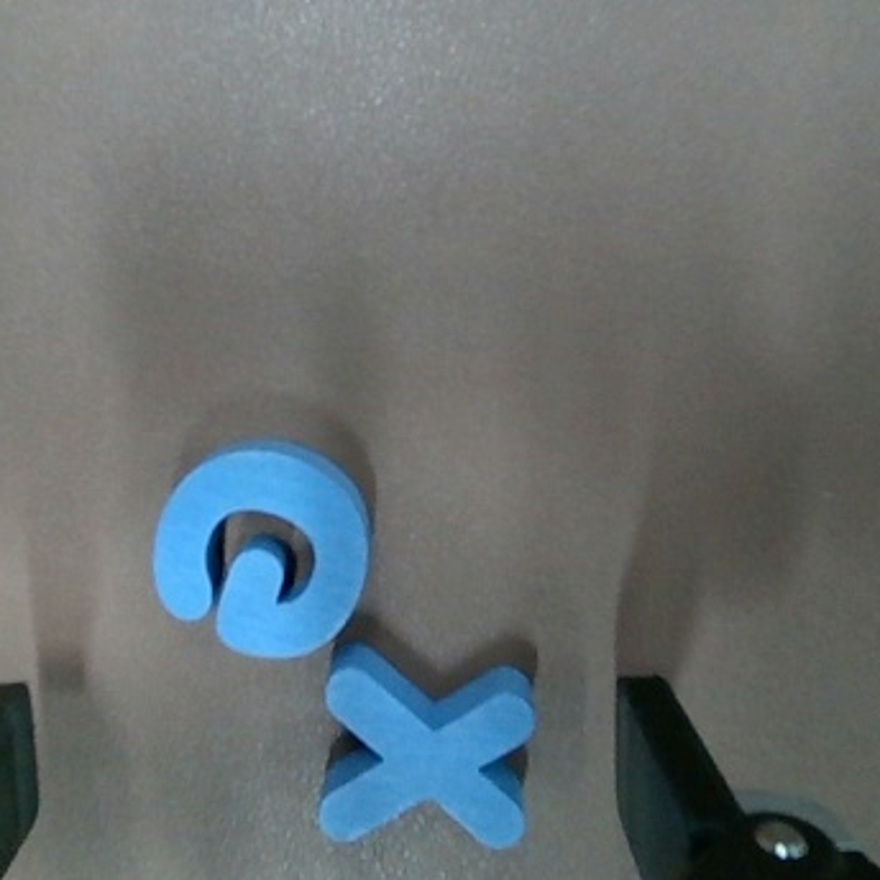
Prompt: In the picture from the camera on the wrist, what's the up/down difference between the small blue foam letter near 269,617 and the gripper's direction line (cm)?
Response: up by 1.9 centimetres

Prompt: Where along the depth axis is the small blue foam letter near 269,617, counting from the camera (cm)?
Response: 14.7 centimetres

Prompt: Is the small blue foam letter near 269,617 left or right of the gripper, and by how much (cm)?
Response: left by 0.7 centimetres

